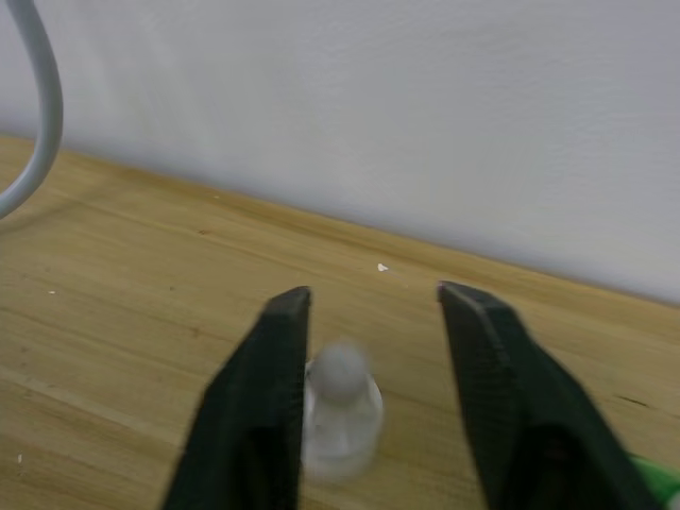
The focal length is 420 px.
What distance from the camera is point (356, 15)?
0.212 m

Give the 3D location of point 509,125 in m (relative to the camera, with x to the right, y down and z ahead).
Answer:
(0.096, -0.072, 0.231)

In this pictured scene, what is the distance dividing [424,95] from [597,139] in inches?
3.78

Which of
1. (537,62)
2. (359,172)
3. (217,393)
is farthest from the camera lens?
(359,172)

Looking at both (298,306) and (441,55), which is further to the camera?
(441,55)

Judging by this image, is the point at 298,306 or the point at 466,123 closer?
the point at 298,306

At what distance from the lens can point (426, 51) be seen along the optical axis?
8.47 inches

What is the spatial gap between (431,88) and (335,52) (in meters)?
0.058

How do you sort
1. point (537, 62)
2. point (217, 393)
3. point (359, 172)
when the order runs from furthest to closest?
point (359, 172) > point (537, 62) > point (217, 393)

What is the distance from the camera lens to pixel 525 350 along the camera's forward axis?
69 mm

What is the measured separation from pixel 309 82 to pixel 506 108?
0.114 m

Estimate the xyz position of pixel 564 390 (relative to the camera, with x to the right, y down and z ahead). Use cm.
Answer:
(3.5, 2.1, 6.4)

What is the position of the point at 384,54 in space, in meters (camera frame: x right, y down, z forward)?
(0.025, -0.108, 0.224)

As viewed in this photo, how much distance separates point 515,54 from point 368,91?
8.1 cm

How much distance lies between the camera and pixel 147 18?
9.65 inches

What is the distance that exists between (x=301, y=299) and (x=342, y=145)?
0.197 meters

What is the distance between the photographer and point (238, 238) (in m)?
0.222

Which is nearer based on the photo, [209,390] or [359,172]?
[209,390]

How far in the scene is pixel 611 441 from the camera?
6.3 centimetres

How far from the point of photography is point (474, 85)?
220 mm

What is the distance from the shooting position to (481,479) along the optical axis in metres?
0.074

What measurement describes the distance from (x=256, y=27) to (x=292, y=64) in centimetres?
2.8

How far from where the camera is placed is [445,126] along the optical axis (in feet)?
0.800
